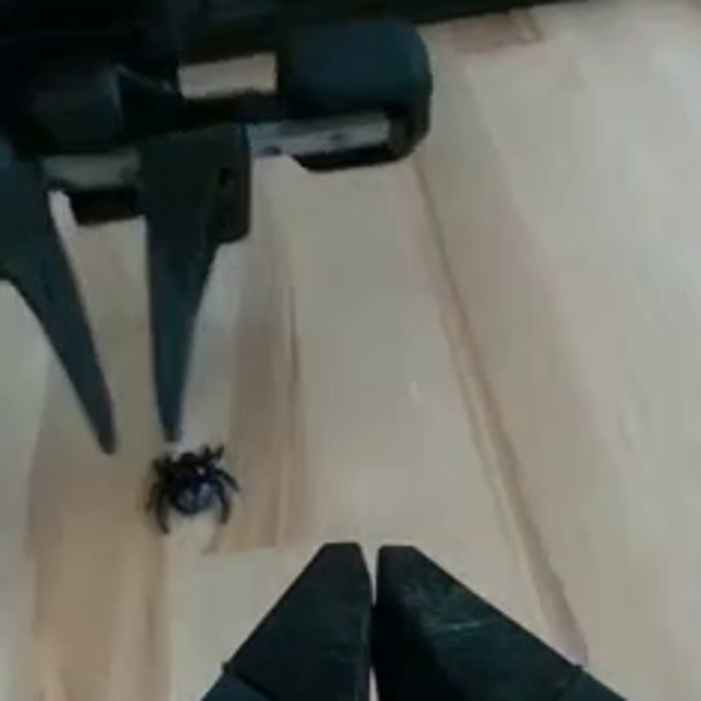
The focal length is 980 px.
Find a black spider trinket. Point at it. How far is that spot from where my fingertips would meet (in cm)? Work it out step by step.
Where the fingertips would meet: pixel (387, 607), depth ≈ 10.9 cm
Black spider trinket: pixel (195, 484), depth ≈ 28.7 cm
Ahead = object depth − fingertip depth = 28.7 − 10.9 = 17.8 cm
Right of the fingertips ≈ -3.9 cm
Down from the fingertips ≈ -0.6 cm
Distance = √(ahead² + right² + down²) = √(17.8² + (-3.9)² + (-0.6)²) = 18.2 cm
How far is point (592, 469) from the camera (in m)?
0.272
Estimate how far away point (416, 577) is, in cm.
9.6
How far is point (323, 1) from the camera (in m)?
0.444
